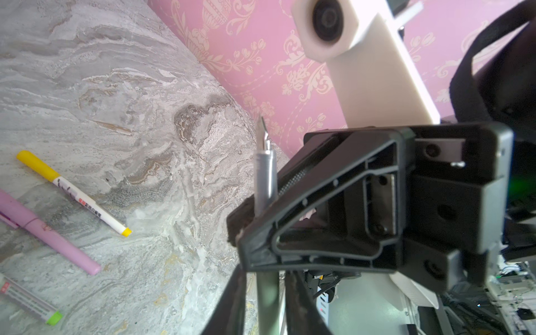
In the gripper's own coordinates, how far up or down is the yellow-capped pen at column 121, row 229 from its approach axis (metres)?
down 0.089

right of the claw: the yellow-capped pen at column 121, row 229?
no

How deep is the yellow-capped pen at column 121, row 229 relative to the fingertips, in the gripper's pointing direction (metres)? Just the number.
0.119

